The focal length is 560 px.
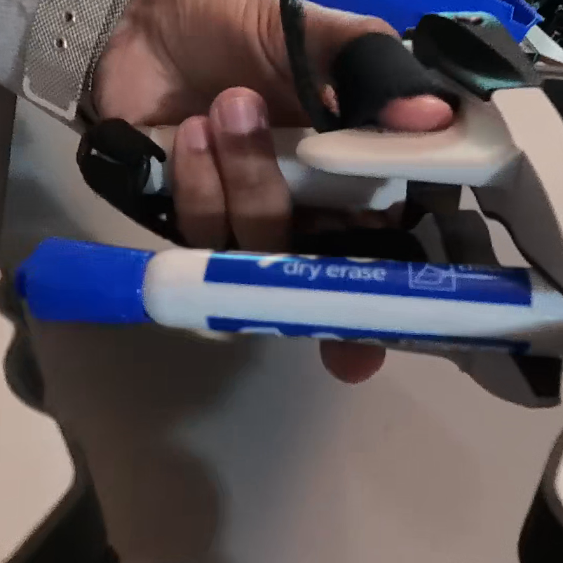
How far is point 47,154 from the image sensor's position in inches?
10.93

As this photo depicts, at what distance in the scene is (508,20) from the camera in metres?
0.442

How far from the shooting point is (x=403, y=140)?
0.427ft

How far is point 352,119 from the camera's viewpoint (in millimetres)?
146

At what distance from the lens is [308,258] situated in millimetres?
118

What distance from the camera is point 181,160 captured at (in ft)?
0.561

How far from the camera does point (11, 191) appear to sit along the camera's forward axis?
0.831ft
